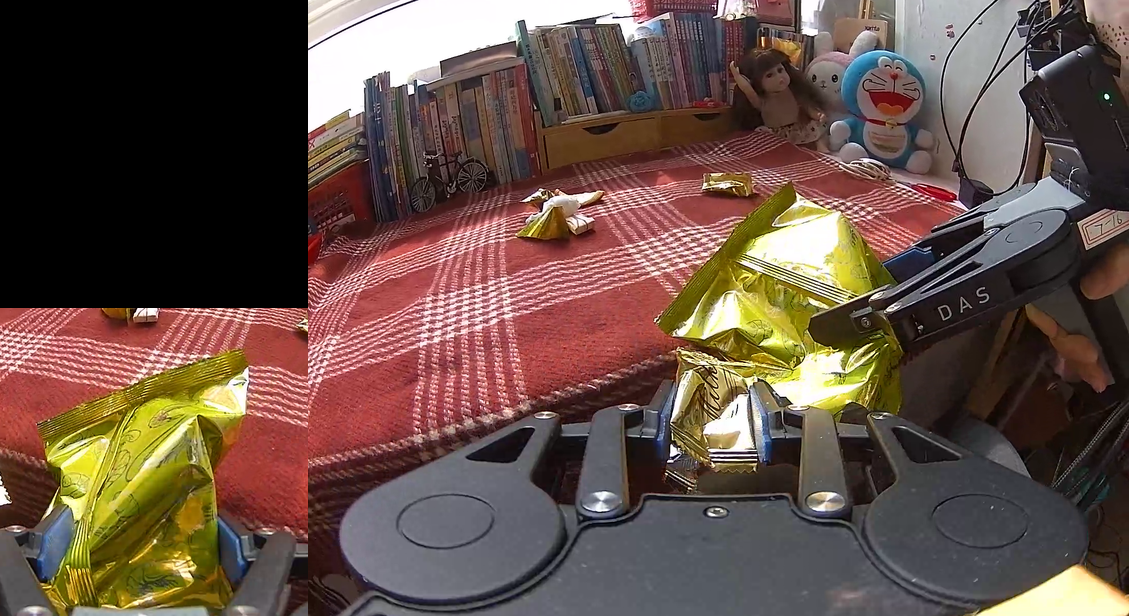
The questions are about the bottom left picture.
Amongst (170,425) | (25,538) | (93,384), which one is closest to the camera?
(25,538)

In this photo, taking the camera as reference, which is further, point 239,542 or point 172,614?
point 239,542

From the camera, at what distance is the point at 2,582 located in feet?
0.221

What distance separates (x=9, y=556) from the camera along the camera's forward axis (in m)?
0.079

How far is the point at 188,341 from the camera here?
1.149 ft

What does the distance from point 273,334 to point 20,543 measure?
0.349m

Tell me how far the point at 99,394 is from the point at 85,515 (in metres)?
0.183

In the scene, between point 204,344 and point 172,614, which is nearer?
point 172,614

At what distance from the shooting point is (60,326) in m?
0.387

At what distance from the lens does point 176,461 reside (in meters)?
0.130

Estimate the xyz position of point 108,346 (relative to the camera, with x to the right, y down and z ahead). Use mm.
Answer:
(-46, -116, 349)

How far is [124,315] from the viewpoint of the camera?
390 millimetres

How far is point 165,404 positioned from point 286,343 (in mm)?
249

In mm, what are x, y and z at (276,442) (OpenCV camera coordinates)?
(87, -13, 244)

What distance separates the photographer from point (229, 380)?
161 mm

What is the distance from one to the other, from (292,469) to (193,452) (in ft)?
0.399

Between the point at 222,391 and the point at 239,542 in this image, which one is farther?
the point at 222,391

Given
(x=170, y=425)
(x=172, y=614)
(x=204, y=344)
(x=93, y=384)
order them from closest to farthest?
(x=172, y=614) < (x=170, y=425) < (x=93, y=384) < (x=204, y=344)

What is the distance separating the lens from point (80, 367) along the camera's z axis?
32.5cm

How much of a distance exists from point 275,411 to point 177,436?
0.522ft

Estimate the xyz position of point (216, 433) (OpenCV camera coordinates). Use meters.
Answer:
(0.025, -0.011, 0.144)

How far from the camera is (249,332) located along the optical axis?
14.21 inches

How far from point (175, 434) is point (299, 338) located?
0.288 meters
